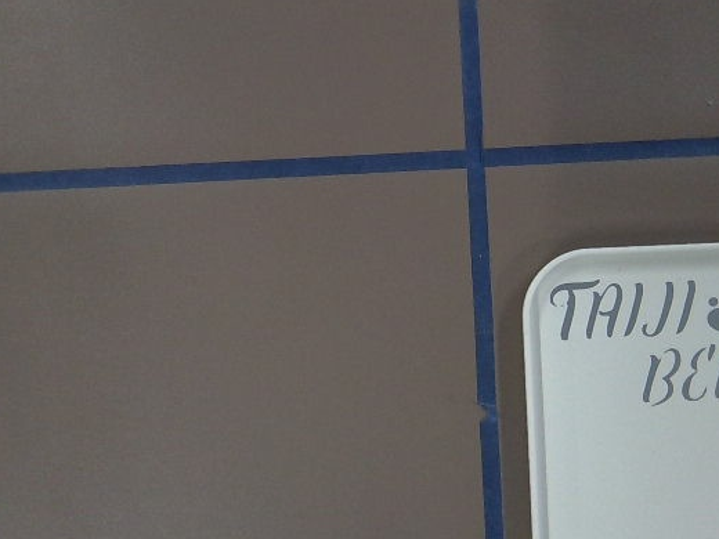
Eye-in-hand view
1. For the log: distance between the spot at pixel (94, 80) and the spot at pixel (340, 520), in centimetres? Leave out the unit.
26.9
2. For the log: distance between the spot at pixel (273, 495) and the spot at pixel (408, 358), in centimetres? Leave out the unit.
10.4
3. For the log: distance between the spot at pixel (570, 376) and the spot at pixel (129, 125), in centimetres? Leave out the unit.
27.0
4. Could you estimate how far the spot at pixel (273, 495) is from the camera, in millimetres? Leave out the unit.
346
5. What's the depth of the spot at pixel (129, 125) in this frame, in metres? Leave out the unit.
0.348
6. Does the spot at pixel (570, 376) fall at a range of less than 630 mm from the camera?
yes
